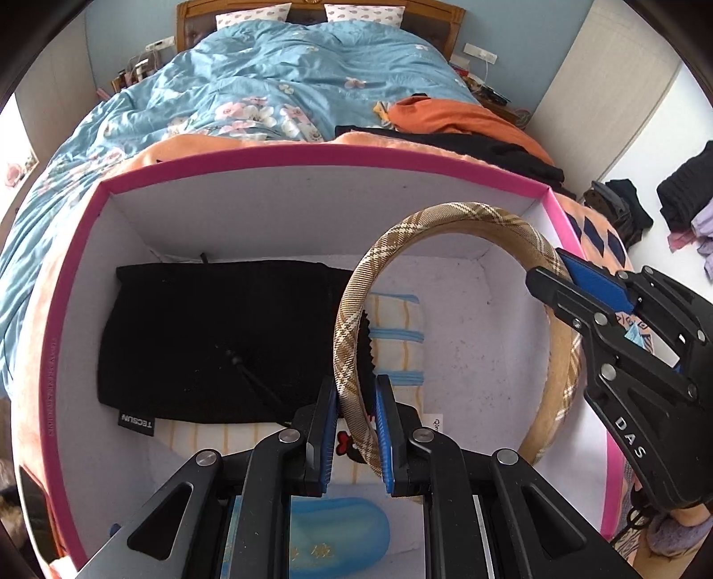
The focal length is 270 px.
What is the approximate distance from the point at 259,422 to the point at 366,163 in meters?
0.157

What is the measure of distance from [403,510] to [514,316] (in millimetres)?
168

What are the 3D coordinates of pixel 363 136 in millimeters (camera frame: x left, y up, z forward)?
(-6, 215, 281)

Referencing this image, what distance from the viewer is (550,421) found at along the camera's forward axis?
0.405 feet

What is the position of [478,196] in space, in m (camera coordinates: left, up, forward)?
(-0.074, 0.073, 0.147)

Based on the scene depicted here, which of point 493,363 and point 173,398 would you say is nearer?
point 173,398

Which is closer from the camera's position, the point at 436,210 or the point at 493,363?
the point at 436,210

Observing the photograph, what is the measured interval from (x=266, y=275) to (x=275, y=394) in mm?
76

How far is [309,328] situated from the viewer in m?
0.165

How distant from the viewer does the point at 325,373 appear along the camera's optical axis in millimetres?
159

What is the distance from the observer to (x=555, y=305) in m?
0.108

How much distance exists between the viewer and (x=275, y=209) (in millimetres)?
146

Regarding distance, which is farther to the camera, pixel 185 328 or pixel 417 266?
pixel 417 266

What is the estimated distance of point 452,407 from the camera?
18.5cm

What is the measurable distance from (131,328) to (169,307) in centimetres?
2.9

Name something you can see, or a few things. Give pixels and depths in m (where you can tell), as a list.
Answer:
- beige plaid padded ring (450, 214)
- black pouch (214, 339): 0.150 m
- yellow striped cloth (401, 339): 0.182 m

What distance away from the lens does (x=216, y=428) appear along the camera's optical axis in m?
0.143

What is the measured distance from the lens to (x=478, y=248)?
8.46 inches
